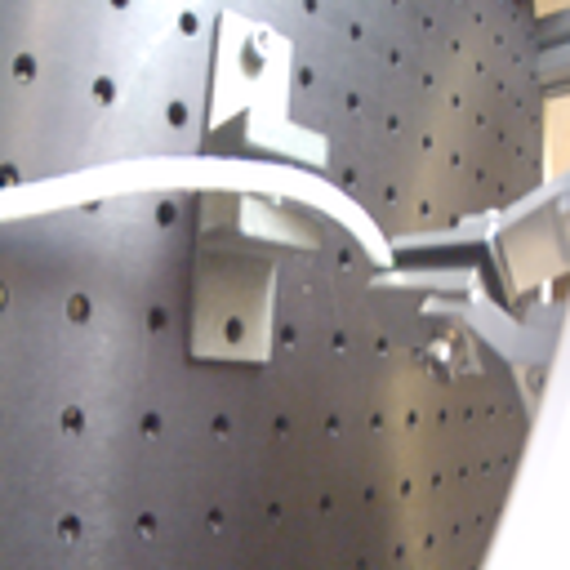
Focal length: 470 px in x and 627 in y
Input: What's the camera's distance to the point at 91,331 in centimetres? A rough figure will do. Use a full sentence.
Output: The distance between the camera and the point at 91,331 comes out to 13 centimetres.
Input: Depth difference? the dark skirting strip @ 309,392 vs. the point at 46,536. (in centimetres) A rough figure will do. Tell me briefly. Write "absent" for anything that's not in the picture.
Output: absent
Input: How far away does the point at 95,420 sit from the point where this was shot in centimetres? A rough figure will do. Use a full sentence.
Output: The z-distance from the camera to the point at 95,420 is 13 centimetres.
Input: Can you tell how far the fixture is from the camera in centimetres? A rough figure will do. Use a full sentence. Write "absent" for anything that's not in the picture.
Output: From where the picture was taken, the fixture is about 15 centimetres away.
